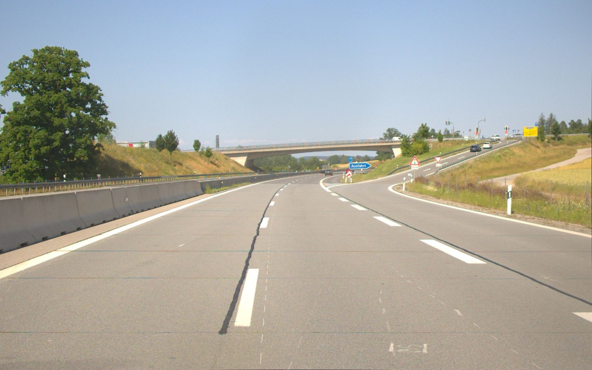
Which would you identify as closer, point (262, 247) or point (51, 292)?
point (51, 292)

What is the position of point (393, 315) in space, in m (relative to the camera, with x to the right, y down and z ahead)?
(1.05, 1.40, 11.15)

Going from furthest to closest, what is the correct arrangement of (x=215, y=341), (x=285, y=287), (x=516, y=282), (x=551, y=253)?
(x=551, y=253) > (x=516, y=282) > (x=285, y=287) > (x=215, y=341)

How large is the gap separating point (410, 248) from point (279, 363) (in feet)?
40.8

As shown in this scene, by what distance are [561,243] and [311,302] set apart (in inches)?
455

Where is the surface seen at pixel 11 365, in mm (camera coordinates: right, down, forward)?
(-2172, 1409, 8125)

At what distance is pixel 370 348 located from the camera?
8982mm

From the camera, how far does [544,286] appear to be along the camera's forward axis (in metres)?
14.0

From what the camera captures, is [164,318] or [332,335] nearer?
[332,335]

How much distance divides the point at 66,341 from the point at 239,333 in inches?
62.5

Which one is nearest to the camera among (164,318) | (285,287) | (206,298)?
(164,318)

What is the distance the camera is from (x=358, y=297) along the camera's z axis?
41.4 feet

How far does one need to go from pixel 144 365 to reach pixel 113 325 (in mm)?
2141

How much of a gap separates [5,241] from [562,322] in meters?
12.4

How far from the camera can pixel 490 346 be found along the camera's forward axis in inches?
364

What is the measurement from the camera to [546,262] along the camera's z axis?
17610 millimetres

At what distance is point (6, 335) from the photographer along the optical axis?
31.6 feet

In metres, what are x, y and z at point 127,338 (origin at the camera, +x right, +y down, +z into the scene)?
(-1.51, 1.41, 9.58)

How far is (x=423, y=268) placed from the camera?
53.7ft

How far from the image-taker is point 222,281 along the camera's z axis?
14.3 m

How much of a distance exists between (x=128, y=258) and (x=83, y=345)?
29.7 ft

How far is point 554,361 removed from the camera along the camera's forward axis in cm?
856
